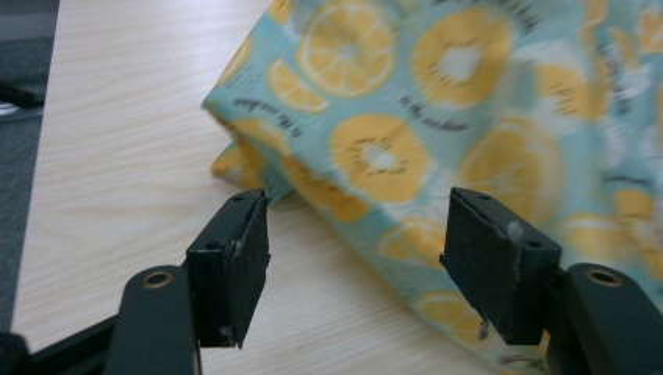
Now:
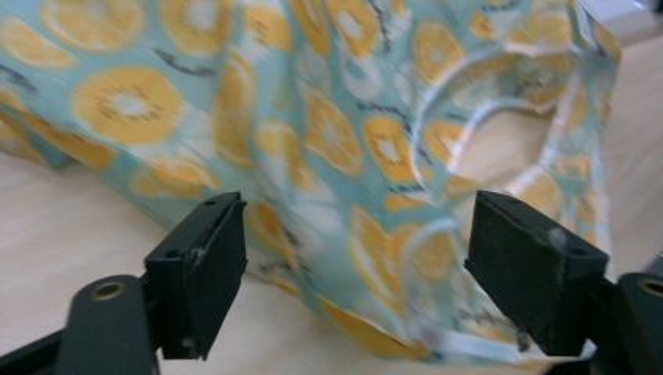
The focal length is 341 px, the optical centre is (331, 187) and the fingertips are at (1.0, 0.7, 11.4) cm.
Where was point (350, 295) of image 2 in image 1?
out of view
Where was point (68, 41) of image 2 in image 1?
[321, 85]
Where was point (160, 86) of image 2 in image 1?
[405, 139]
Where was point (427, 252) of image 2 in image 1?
out of view
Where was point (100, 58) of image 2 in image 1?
[349, 104]
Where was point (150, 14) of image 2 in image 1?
[401, 61]
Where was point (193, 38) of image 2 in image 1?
[445, 88]
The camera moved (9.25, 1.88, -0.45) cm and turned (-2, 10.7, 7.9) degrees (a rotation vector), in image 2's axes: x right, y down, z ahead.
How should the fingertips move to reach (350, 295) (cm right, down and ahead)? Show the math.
Match in image 1: out of view, so can't triangulate
Depth by eye ≈ 14.4 cm
Right of the camera = (x - centre x) * depth / focal length = (350 - 331) * 14.4 / 341 = 0.8 cm
Down from the camera = (y - centre y) * depth / focal length = (295 - 187) * 14.4 / 341 = 4.6 cm
From the fingertips = (right, down, depth) - fingertips = (0.8, 4.6, 14.4) - (1.0, 0.7, 11.4) = (-0.2, 3.9, 3.0) cm
Between the fingers? no
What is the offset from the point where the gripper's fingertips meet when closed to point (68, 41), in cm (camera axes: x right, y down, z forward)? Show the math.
Match in image 1: (321, 85)
Lens distortion: small
Corrected for the turn = (321, 85) rotated by (2, -10.7, -7.9) degrees = (240, 76)
Parallax in x = 240 - 68 = 172 px
Pixels from centre = 240 - 331 = -91 px
Depth = (focal length * move right - pixels from centre * move ahead) / parallax = (341 * 9.25 - (-91) * (-0.45)) / 172 = (3154.25 - 40.95) / 172 = 3113.3 / 172 = 18.1 cm
Right of the camera ≈ -14.2 cm
Down from the camera ≈ -7.9 cm
From the fingertips = (right, down, depth) - fingertips = (-14.2, -7.9, 18.1) - (1.0, 0.7, 11.4) = (-15.2, -8.6, 6.7) cm
Between the fingers? no
